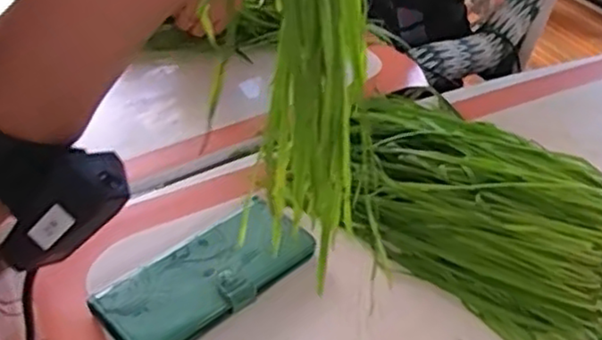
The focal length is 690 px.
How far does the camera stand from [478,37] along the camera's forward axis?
108.6cm

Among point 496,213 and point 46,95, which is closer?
point 46,95

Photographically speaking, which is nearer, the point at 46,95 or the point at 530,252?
the point at 46,95

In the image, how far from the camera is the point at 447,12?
121.9 cm

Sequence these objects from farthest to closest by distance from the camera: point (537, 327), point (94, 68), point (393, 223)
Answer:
point (393, 223) → point (537, 327) → point (94, 68)

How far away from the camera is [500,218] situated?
0.52 meters

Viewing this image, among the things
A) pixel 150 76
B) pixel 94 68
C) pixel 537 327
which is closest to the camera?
pixel 94 68

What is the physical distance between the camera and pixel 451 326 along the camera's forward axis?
51.0cm

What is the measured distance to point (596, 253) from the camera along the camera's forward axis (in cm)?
48.5

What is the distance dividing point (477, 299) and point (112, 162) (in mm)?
309

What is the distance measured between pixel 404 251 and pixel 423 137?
0.337 ft

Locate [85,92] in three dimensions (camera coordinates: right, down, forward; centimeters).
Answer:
(-10.2, -3.7, 33.4)

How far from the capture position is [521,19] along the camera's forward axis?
1.14m

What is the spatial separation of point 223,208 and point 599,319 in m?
0.31

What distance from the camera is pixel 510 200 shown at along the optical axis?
0.52 metres

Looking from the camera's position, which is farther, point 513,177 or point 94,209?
point 513,177

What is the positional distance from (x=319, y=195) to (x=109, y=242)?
0.813ft

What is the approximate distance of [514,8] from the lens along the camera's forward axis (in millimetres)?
1122

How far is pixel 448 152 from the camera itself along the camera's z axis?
572 millimetres

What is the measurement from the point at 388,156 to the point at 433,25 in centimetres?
70.5

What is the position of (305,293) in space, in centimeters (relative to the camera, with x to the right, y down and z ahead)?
(0.4, 9.4, 53.1)

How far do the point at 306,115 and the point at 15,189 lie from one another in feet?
0.48

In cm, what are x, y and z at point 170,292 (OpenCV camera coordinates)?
(-9.4, 8.8, 50.8)
